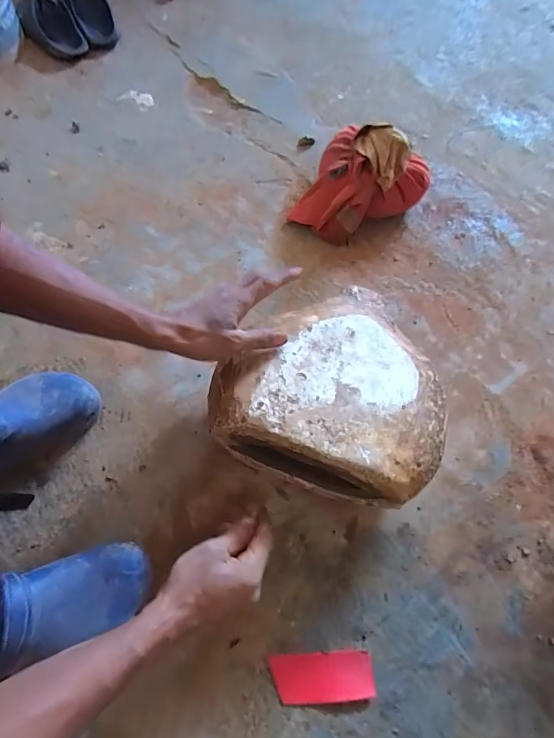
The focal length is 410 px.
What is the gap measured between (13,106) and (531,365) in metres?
1.076

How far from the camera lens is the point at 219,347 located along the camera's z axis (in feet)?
1.454

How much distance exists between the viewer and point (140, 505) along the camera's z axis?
49.3 cm

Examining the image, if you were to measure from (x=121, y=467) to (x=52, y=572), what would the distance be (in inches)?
6.02

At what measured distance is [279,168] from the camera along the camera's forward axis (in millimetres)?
807

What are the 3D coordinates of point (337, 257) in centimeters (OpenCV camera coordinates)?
(9.0, -17.4, 69.7)

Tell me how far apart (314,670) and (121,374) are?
450 mm

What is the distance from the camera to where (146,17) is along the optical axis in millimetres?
1037

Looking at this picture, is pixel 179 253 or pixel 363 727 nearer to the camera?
pixel 363 727

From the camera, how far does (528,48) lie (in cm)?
95.7

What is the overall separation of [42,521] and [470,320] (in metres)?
0.662

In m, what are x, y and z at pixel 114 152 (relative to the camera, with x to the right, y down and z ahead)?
(-0.316, -0.404, 0.795)

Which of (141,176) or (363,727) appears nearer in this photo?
(363,727)

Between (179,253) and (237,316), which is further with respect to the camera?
(179,253)

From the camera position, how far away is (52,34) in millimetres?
956

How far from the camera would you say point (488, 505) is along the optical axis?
52.2cm

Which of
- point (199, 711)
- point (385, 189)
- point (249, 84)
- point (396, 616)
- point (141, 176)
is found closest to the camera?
point (199, 711)

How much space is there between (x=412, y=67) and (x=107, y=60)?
2.130ft

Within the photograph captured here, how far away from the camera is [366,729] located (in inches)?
15.72

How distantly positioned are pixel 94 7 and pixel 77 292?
99.7 centimetres

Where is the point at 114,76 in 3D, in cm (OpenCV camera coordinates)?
(-35.9, -62.0, 91.8)

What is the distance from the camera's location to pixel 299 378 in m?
0.455

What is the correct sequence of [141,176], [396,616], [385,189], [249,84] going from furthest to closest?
[249,84]
[141,176]
[385,189]
[396,616]
